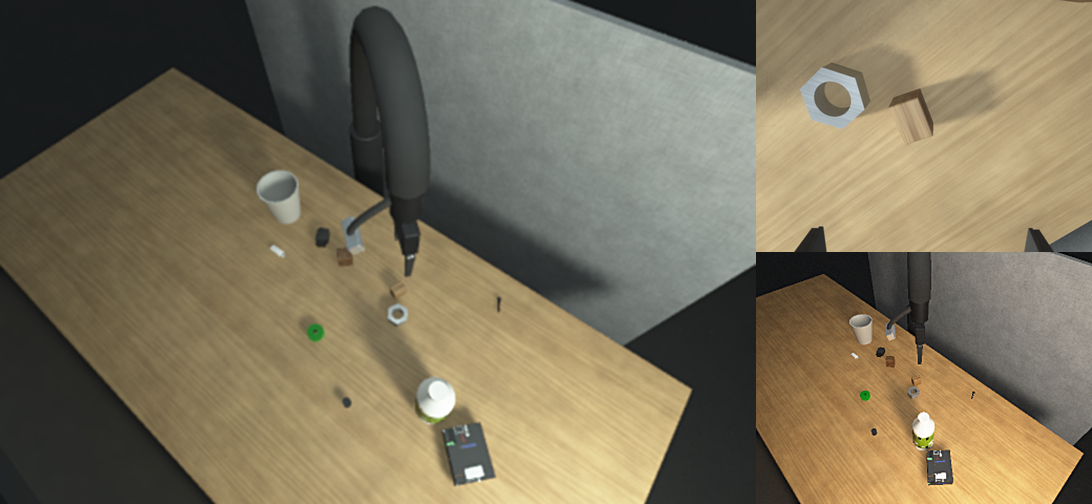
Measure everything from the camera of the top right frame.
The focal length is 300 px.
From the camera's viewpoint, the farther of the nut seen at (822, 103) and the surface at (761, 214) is the surface at (761, 214).
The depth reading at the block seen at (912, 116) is 20 centimeters.
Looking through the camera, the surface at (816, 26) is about 21 centimeters away.
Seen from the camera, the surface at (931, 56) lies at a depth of 22 centimeters.
